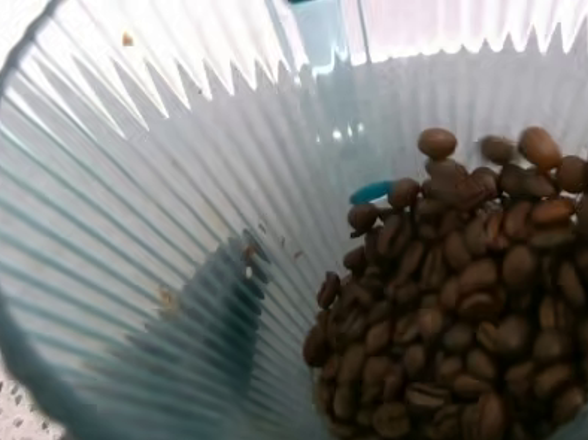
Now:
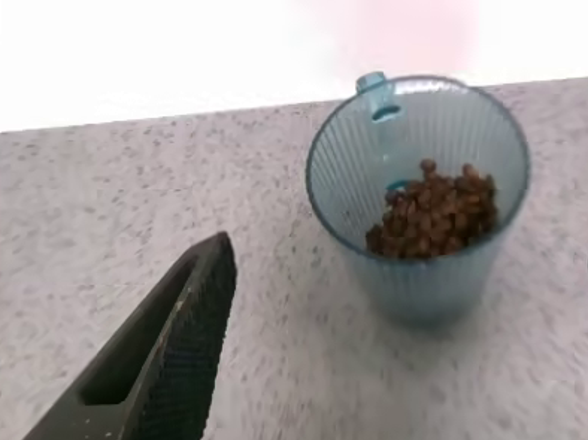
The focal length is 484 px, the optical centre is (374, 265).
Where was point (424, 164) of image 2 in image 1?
[428, 142]
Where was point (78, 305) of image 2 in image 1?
out of view
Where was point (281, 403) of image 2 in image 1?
out of view
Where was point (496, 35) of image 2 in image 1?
out of view
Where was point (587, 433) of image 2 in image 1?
out of view
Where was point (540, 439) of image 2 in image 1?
out of view
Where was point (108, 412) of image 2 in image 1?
on the gripper
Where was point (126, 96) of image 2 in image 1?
out of view
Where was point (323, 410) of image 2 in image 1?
out of view
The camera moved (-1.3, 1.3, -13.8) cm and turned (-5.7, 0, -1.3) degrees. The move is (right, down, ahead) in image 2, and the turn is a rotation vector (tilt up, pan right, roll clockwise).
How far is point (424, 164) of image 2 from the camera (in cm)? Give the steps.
Match in image 1: (428, 142)
Lens distortion: small
Corrected for the turn = (428, 142) rotated by (5.7, 0, 1.3) degrees = (433, 91)
Disparity in y = 91 - 164 = -73 px
Pixels from centre = 91 - 265 = -174 px
Depth = (focal length * move down - pixels from centre * move ahead) / disparity = (484 * 1.3 - (-174) * (-13.8)) / (-73) = (629.2 - 2401.2) / (-73) = -1772 / (-73) = 24.3 cm
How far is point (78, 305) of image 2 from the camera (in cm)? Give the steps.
Match in image 1: out of view, so can't triangulate
Depth by eye: about 29.9 cm
